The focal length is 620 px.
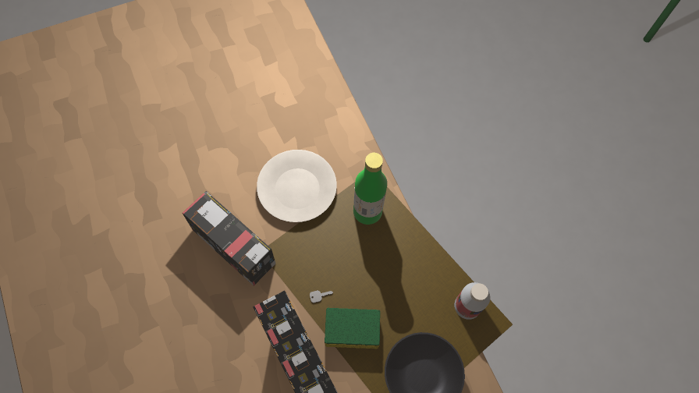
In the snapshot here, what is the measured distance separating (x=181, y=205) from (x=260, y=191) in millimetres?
165

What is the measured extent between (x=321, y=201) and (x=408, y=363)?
36.4cm

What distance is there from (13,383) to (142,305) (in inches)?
39.37

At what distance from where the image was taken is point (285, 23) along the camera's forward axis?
1458 mm

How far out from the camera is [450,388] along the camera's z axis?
1117mm

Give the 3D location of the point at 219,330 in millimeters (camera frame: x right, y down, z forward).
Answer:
(-246, 253, 1168)

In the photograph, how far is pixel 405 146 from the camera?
2229 mm

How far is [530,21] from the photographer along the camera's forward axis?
97.10 inches

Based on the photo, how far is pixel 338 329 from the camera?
1.13 meters

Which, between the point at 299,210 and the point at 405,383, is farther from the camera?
the point at 299,210

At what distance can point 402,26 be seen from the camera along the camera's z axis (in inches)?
96.22

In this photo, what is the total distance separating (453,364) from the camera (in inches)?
44.46

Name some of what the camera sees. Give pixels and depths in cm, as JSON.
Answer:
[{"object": "bowl", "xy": [424, 366], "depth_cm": 114.5}, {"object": "bottle", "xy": [370, 191], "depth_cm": 112.0}, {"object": "plate", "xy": [296, 185], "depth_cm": 128.6}, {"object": "sponge", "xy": [352, 328], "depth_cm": 113.5}]

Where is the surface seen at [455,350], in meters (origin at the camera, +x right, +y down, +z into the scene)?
(0.194, 0.280, 1.122)

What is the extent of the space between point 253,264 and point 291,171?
25.4 cm

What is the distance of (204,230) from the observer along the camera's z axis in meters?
1.15

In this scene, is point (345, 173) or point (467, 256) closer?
point (345, 173)

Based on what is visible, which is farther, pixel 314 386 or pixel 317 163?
pixel 317 163
